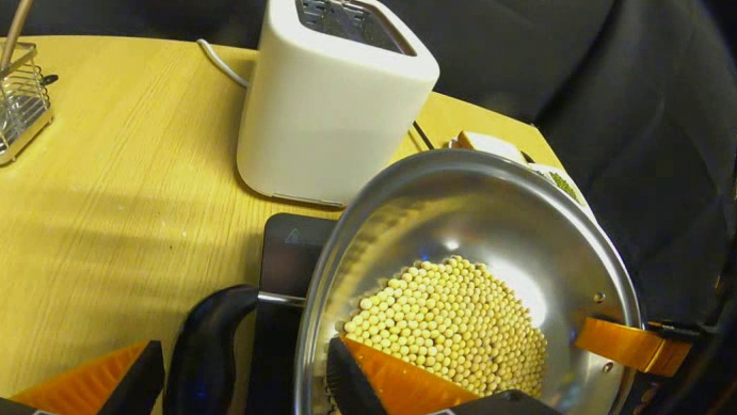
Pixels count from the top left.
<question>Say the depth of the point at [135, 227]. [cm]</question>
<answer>~21.5 centimeters</answer>
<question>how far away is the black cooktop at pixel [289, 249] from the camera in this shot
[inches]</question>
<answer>~8.3 inches</answer>
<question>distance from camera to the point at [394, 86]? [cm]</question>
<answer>~21.5 centimeters</answer>
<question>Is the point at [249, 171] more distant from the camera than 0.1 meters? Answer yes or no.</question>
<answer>yes</answer>
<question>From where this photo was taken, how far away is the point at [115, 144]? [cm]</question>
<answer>~25.5 centimeters</answer>
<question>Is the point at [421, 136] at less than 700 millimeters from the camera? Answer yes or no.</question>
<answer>yes</answer>
